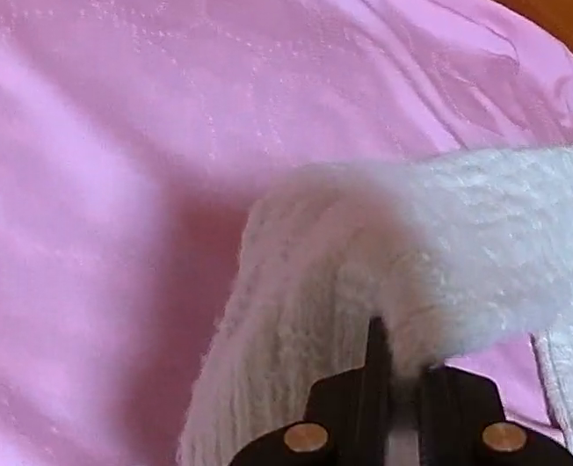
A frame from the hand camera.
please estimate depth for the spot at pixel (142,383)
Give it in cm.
Approx. 24.0 cm
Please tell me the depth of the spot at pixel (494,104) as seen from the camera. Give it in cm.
Approx. 48.1 cm
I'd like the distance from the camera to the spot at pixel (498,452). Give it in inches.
Approx. 2.9 in
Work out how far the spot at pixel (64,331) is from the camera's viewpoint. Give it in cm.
Approx. 23.9 cm
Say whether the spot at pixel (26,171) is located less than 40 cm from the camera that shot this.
Yep
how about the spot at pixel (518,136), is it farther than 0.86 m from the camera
Nope
